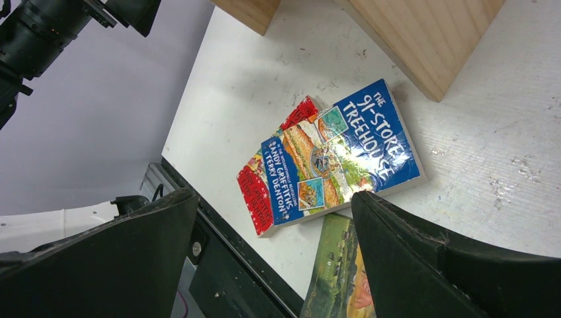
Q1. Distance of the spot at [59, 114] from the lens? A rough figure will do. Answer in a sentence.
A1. I'd estimate 67 cm.

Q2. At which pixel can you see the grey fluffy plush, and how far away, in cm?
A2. I can't tell, because I don't see any grey fluffy plush.

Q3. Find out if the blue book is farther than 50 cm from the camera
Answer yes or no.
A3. No

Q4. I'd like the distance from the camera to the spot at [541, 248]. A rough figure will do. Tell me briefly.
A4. 25 cm.

